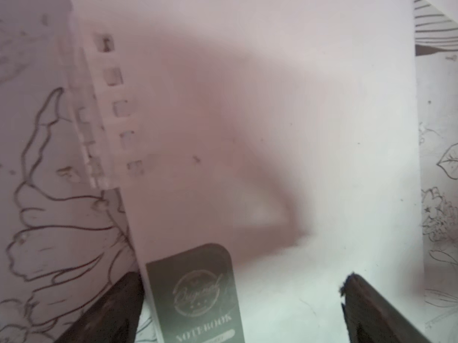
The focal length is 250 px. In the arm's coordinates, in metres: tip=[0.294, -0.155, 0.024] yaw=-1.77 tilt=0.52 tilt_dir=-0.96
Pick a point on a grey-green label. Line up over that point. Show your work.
Grey-green label: pixel (197, 306)
Where the gripper would land: (234, 270)
Offset right in the picture ≈ -0.016 m
Offset up in the picture ≈ -0.012 m
Picture right, in the arm's axes = (cos(yaw), sin(yaw)) = (cos(-1.77), sin(-1.77)) = (-0.198, -0.980)
Picture up, in the arm's axes = (-sin(yaw), cos(yaw)) = (0.980, -0.198)
Move = offset right × picture right + offset up × picture up = -0.016 × (-0.198, -0.980) + (-0.012) × (0.980, -0.198) = (-0.009, 0.018) m
Goal = tip + move = (0.294, -0.155) + (-0.009, 0.018) = (0.285, -0.137) m
Length of the move = √((-0.009)² + 0.018²) = 0.02012 m
Lined up before moving (within 0.02 m)? 0.02012 ≥ 0.02, so no
